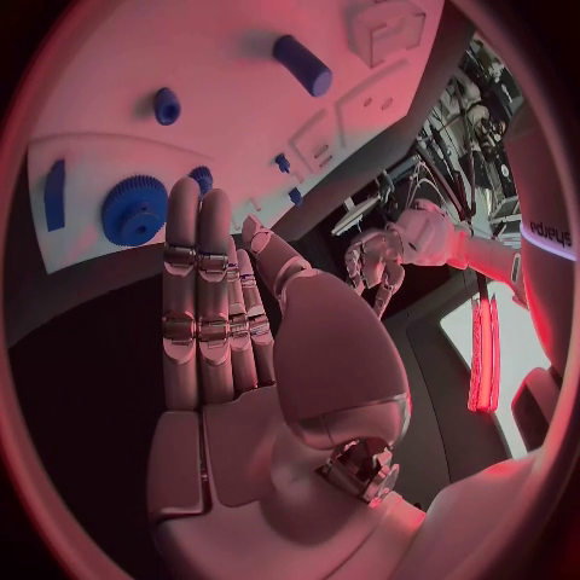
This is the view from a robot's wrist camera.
[request] What's the range from the camera to the spot at (x=410, y=372)?
[reply] Roughly 1538 mm.
[request] What's the range from the camera to the spot at (x=335, y=172)?
[reply] Roughly 317 mm.
[request] What's the range from the camera to the spot at (x=202, y=121)?
[reply] Roughly 81 mm.
